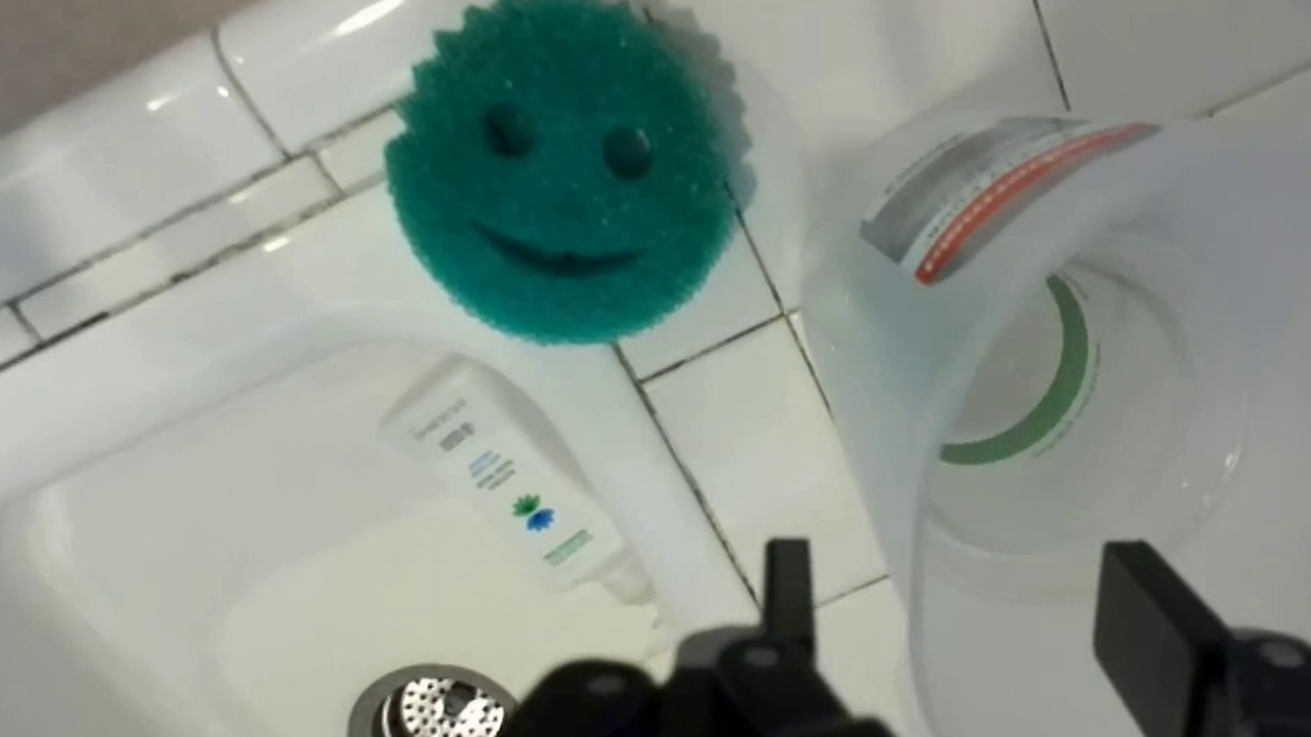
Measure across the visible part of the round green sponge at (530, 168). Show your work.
Physical size ~ 11.0 cm
Endpoints: (385, 168), (750, 168)
Size in pixels = 750 - 385 = 365 px
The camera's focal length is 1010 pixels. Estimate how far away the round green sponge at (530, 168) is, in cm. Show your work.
Depth = focal length * physical size / size in pixels = 1010 * 11.0 / 365 = 30.4 cm
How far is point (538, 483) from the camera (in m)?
0.506
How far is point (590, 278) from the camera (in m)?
0.294
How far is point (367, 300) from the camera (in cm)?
32.9
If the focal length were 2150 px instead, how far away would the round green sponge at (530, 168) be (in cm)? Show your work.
Depth = focal length * physical size / size in pixels = 2150 * 11.0 / 365 = 64.8 cm
